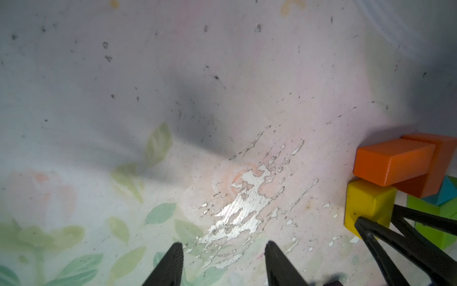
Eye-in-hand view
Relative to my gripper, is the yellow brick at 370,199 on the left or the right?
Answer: Right.
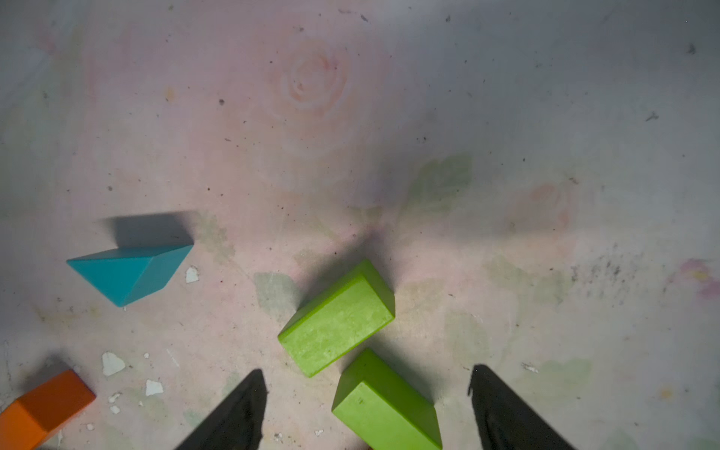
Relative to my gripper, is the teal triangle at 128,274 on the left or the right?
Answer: Left.
